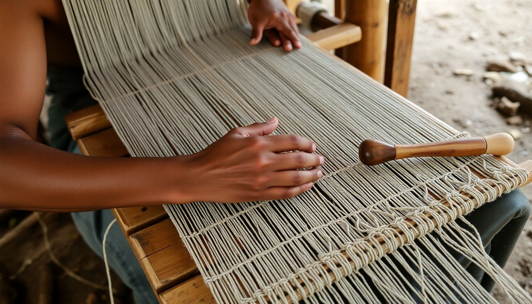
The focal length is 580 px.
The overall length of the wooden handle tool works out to 0.21 m.
